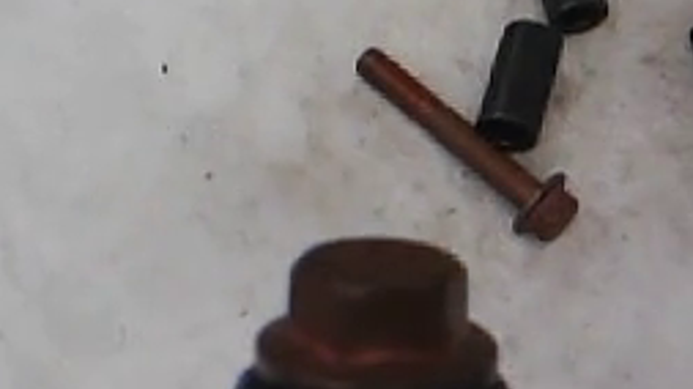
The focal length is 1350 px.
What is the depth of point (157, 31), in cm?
38.4
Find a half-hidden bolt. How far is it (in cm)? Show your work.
Location: (546, 209)
Edge pixels: (396, 61), (565, 229)
Span in pixels = √((565 - 396)² + (229 - 61)²) = 238 px
Real span ≈ 6.7 cm
Depth = focal length × real span / span in pixels = 1350 × 6.7 / 238 = 38.0 cm
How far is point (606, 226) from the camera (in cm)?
36.4
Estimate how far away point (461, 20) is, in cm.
39.5
